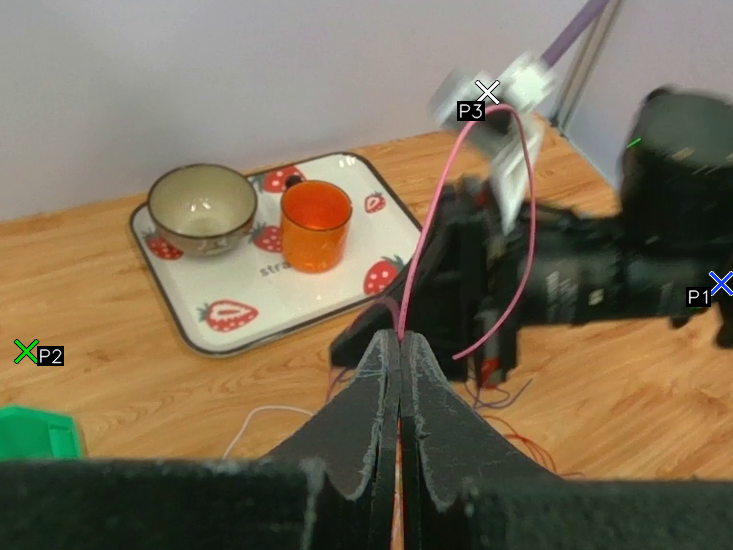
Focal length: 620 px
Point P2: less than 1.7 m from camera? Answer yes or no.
yes
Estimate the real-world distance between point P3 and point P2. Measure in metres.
roughly 0.61 m
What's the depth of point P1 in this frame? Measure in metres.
roughly 0.31 m
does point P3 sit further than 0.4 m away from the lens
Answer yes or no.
no
